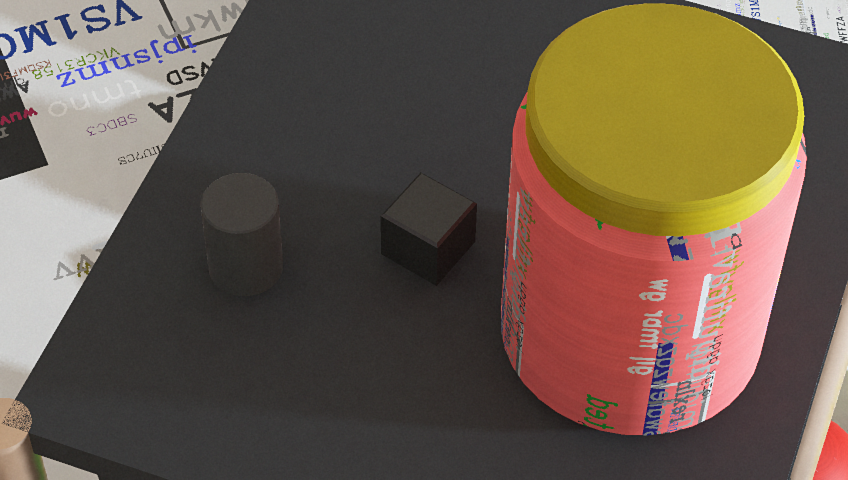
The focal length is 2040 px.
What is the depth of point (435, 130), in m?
0.733
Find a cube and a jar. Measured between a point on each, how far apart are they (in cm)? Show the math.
Cube: pixel (428, 228), depth ≈ 67.7 cm
Jar: pixel (649, 216), depth ≈ 56.6 cm
Gap in the image plane ≈ 6.1 cm
Depth gap = 67.7 - 56.6 = 11.1 cm
Total distance = √(gap in the image plane² + depth gap²) = √(6.1² + 11.1²) = 12.7 cm
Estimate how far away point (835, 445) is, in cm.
109.1
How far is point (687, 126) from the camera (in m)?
0.579
